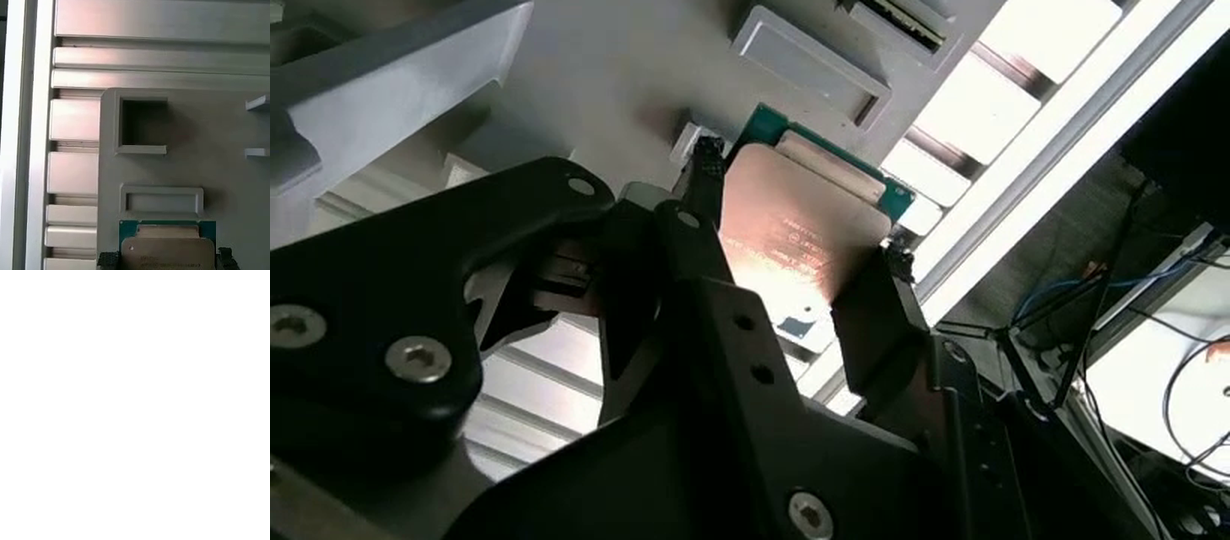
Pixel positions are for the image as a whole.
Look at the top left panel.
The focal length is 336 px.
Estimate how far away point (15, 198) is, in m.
0.252
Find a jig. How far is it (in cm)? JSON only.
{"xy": [251, 203], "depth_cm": 24.5}
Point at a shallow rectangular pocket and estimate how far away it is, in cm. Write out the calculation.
Position in the image: (161, 200)
Opposite edges: (120, 198), (204, 201)
Size in the image = √((204 − 120)² + (201 − 198)²) = 84 px
Physical size ≈ 5.8 cm
Distance = focal length × physical size ÷ size in the image = 336 × 5.8 ÷ 84 = 23.2 cm
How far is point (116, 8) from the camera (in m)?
0.257
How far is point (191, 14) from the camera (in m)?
0.257
